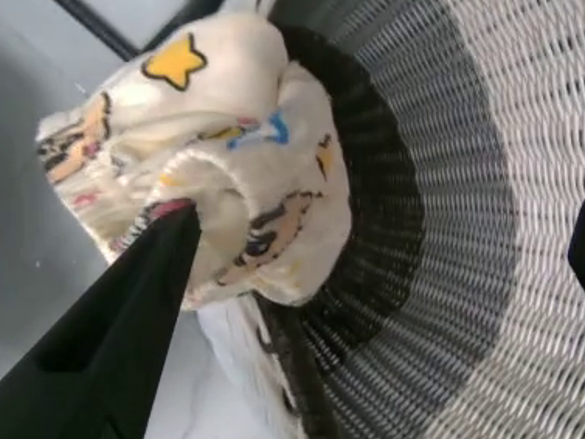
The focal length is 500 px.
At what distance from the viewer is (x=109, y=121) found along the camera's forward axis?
0.191 metres

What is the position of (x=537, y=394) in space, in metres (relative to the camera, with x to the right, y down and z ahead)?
(0.209, 0.150, 0.404)

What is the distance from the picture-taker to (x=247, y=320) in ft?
0.763

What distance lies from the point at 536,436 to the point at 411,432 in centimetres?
12.3

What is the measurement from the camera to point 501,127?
44.0 centimetres

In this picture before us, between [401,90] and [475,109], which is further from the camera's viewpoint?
[401,90]

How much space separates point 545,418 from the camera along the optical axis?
0.387m

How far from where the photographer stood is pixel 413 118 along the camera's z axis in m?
0.541

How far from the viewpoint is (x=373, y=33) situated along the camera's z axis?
0.505m

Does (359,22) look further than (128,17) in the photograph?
No

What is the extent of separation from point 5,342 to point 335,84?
48.7 centimetres

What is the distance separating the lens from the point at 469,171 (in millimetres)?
501

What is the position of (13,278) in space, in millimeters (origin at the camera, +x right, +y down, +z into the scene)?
(-319, 68, 613)

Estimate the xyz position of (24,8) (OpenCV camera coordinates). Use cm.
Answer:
(-29.3, -23.2, 58.9)

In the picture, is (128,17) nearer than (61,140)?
No

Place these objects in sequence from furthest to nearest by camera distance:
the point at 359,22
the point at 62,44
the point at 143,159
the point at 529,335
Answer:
1. the point at 62,44
2. the point at 359,22
3. the point at 529,335
4. the point at 143,159

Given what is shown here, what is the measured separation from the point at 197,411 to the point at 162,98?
603mm

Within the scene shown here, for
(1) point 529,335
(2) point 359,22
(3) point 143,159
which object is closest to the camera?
(3) point 143,159

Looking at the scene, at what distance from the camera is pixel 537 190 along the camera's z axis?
16.97 inches

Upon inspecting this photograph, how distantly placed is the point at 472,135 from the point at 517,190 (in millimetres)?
69

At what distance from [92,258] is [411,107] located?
1.384 ft

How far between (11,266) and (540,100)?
0.586m

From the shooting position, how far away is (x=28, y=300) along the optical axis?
0.620 meters
